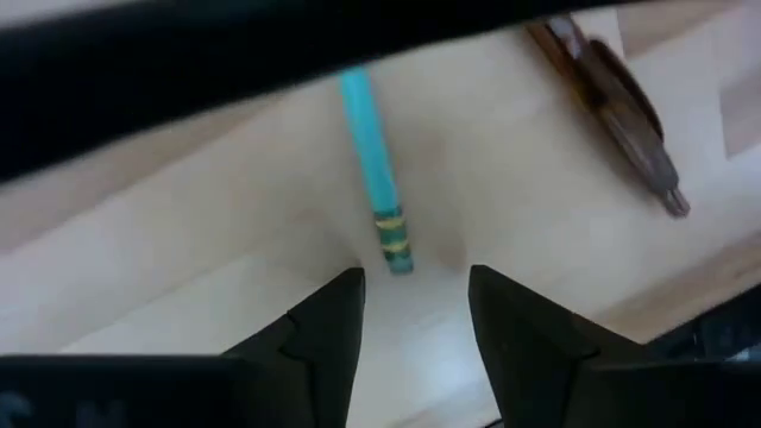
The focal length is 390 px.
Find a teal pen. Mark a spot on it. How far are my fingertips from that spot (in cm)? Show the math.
Where the fingertips would meet: at (419, 285), depth: about 11.0 cm
Teal pen: at (375, 167), depth: about 9.6 cm
Forward = object depth - fingertip depth = 9.6 - 11.0 = -1.4 cm
Right of the fingertips: about -1.2 cm
Down from the fingertips: about -3.2 cm
Straight-line distance = sqrt(forward^2 + right^2 + down^2) = sqrt((-1.4)^2 + (-1.2)^2 + (-3.2)^2) = 3.7 cm
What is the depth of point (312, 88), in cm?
9.1
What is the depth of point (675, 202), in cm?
11.0
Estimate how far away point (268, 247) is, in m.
0.101
